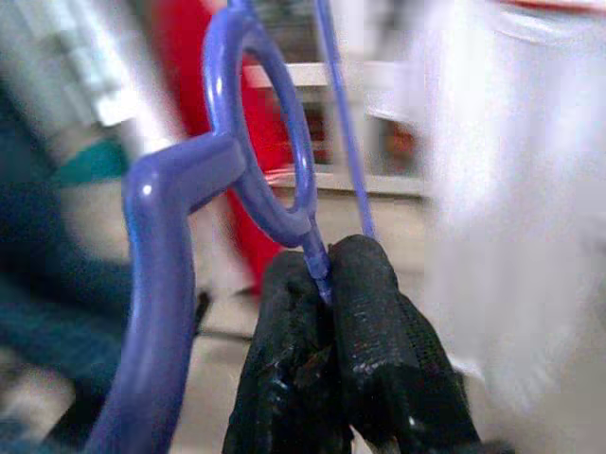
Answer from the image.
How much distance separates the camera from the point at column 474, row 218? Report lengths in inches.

~23.2 in

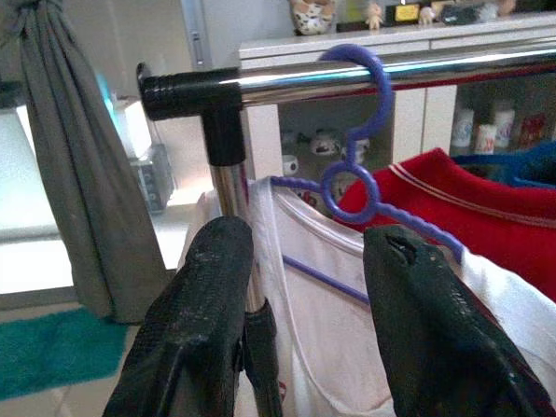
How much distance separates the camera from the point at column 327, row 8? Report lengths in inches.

~37.7 in

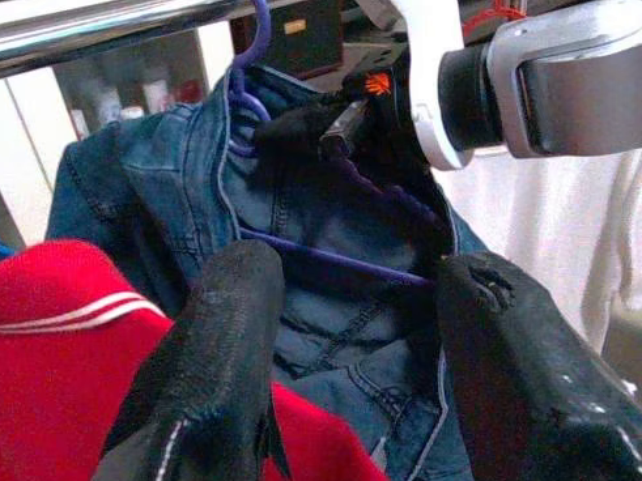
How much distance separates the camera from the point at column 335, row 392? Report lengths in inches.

~10.5 in

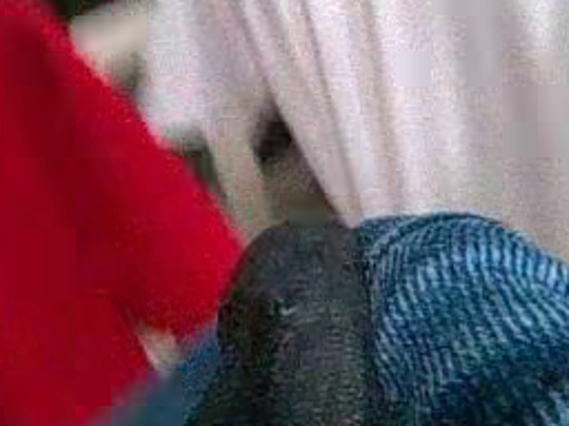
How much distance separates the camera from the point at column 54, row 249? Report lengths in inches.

~17.0 in

